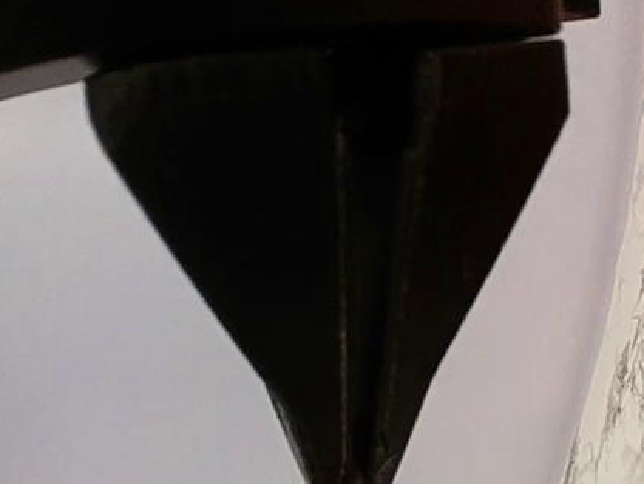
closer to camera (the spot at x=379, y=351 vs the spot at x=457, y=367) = spot at x=379, y=351
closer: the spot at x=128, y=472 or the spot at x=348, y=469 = spot at x=348, y=469
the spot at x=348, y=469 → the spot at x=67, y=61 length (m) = 0.07
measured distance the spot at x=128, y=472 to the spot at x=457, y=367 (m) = 0.48
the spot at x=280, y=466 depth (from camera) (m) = 0.62
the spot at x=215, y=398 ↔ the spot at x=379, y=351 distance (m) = 0.60
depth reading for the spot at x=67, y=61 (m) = 0.03
